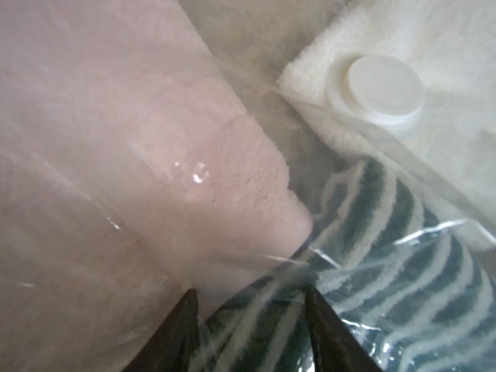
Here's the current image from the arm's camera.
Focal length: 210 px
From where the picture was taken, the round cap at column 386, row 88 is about eleven centimetres away.
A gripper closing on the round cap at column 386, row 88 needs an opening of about four centimetres.
